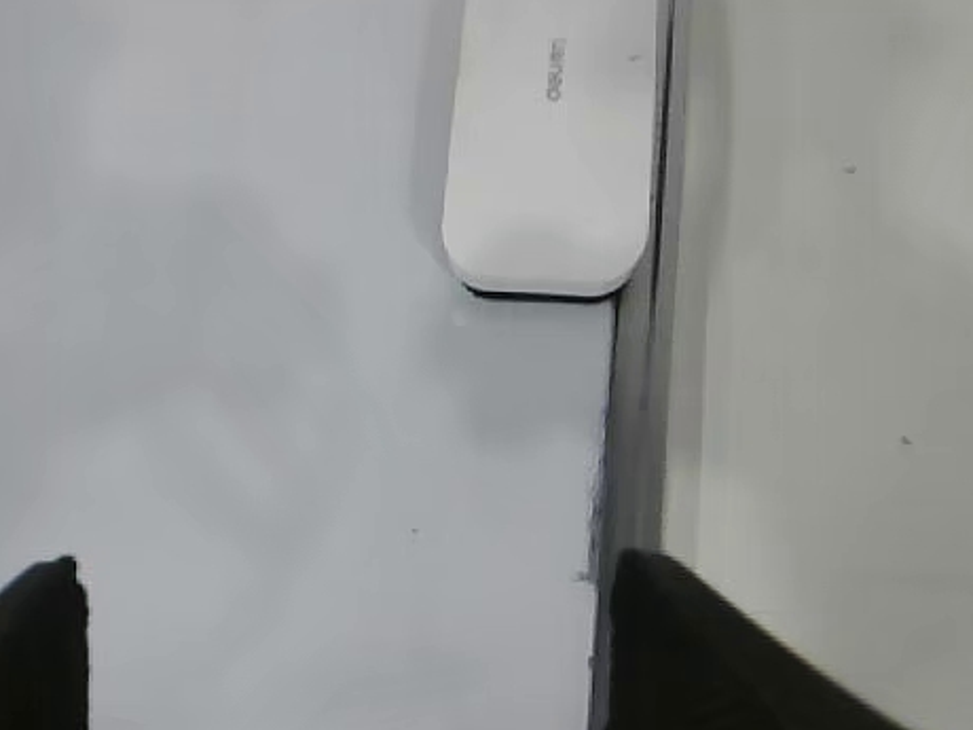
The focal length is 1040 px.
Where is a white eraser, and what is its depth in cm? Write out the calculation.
Pixel: (555, 89)
Endpoints: (455, 109), (651, 119)
Apparent size = sqrt((651 - 455)^2 + (119 - 109)^2) = 196 px
Physical size: about 6.0 cm
Depth = focal length * physical size / apparent size = 1040 * 6.0 / 196 = 31.8 cm
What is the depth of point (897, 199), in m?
0.34
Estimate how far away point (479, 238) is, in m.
0.32
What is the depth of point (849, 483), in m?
0.31
